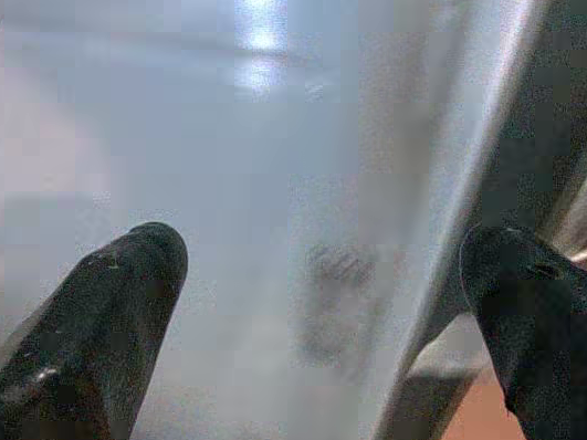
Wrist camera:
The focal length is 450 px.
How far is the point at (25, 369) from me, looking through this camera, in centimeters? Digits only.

5.6

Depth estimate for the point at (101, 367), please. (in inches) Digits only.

2.5

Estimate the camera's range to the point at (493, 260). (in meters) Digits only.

0.090

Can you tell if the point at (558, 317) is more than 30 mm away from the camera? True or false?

True

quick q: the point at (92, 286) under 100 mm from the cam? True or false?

True

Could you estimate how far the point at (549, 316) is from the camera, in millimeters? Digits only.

71

